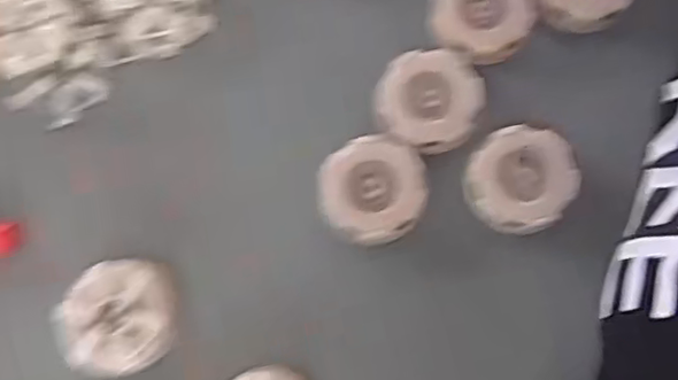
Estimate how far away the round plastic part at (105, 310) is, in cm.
43.5
